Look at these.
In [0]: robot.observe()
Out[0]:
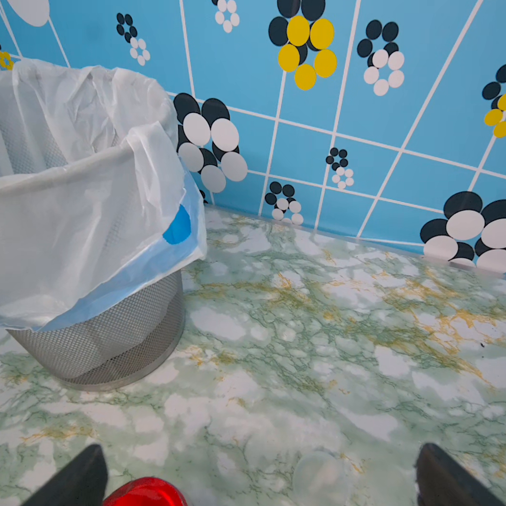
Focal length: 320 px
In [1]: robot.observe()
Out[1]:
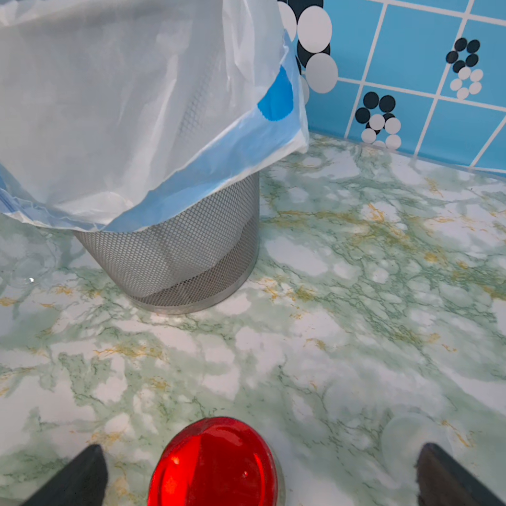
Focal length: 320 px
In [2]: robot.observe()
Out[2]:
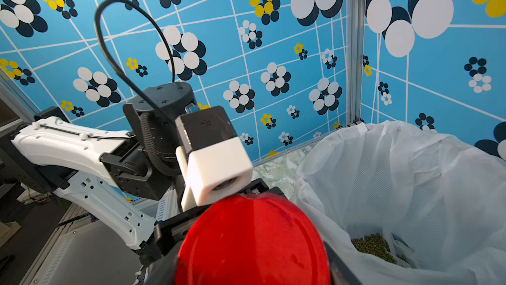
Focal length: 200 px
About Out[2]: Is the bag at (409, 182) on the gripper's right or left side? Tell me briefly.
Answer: The answer is right.
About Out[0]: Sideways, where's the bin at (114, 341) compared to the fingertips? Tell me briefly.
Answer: 0.150 meters to the left to line up with the bin at (114, 341).
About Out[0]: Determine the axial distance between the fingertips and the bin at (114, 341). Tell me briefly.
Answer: Roughly 0.212 meters.
